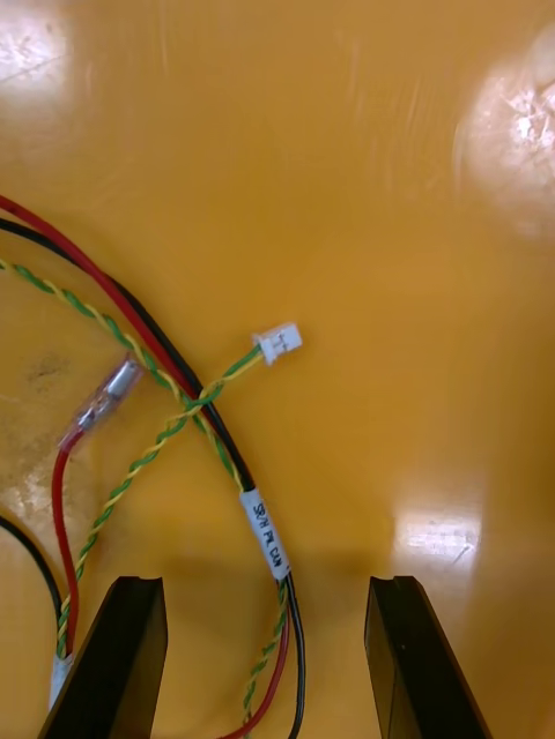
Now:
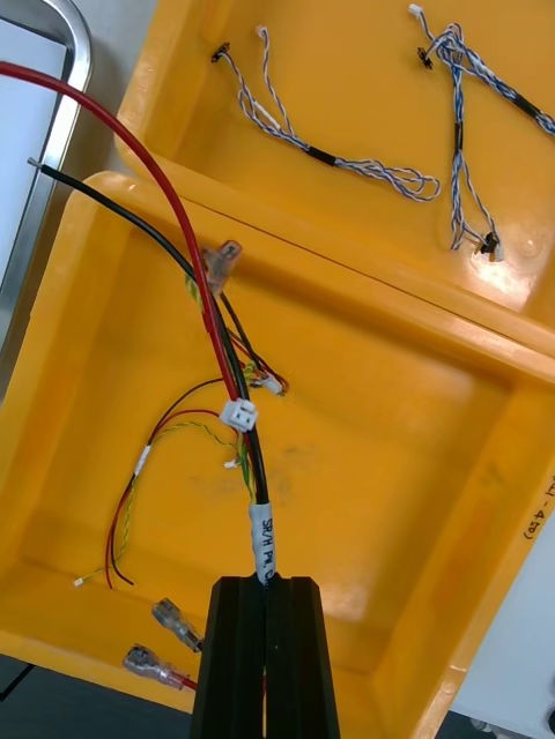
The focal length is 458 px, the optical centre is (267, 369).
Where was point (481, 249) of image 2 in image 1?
out of view
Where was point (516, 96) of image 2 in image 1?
out of view
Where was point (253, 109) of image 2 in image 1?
out of view
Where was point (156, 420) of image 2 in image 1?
out of view
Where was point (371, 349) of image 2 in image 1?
out of view
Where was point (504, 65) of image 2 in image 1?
out of view
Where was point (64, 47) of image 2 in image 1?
out of view
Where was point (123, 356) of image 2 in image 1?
out of view
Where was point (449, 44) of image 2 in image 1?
out of view
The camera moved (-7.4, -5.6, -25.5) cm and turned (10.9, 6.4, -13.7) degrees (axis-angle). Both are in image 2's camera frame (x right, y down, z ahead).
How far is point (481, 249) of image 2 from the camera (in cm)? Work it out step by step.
In image 1: out of view, so can't triangulate
Estimated depth ≈ 32.1 cm
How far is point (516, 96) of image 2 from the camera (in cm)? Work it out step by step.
In image 1: out of view, so can't triangulate
Estimated depth ≈ 30.4 cm
